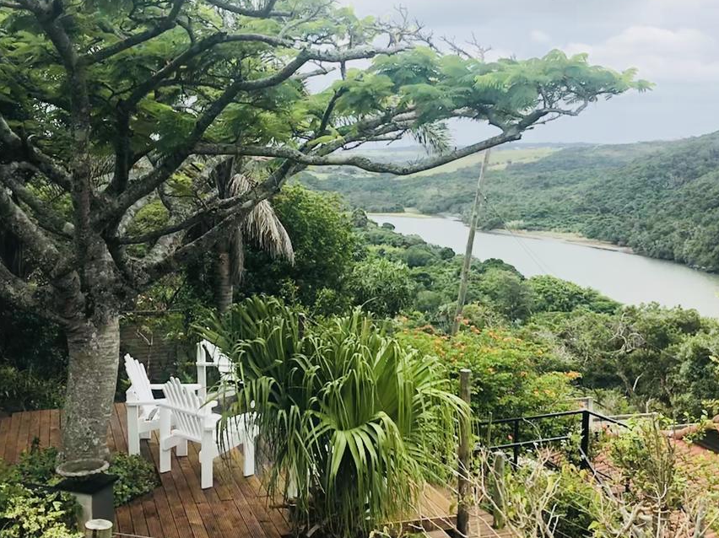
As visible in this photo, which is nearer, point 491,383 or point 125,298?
point 125,298

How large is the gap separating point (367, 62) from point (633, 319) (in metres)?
11.4

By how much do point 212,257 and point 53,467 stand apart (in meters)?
5.44

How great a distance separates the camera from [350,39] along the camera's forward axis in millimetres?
5161

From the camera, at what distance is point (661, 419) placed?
173 inches

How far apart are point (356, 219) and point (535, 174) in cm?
1881

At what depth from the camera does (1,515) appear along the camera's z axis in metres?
4.26

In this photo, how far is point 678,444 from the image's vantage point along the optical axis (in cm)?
588

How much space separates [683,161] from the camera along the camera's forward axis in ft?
86.7

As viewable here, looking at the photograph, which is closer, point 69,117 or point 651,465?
point 651,465

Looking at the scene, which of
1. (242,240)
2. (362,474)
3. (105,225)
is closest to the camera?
(362,474)

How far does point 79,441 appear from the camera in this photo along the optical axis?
5232 mm

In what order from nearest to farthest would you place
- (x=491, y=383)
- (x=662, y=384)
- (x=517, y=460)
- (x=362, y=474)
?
(x=362, y=474) < (x=517, y=460) < (x=491, y=383) < (x=662, y=384)

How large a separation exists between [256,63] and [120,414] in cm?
411

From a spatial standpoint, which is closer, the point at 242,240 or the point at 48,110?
the point at 48,110

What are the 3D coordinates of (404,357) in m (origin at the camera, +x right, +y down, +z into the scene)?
(0.29, 0.58, 4.58)

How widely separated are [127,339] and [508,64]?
740 centimetres

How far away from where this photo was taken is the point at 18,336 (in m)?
9.72

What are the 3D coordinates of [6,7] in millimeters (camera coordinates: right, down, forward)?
(-2495, -1852, 4825)

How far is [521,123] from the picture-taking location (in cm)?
567

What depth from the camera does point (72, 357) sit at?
17.4 ft

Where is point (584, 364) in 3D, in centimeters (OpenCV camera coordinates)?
(460, 197, 1472)

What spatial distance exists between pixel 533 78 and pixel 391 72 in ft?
3.45
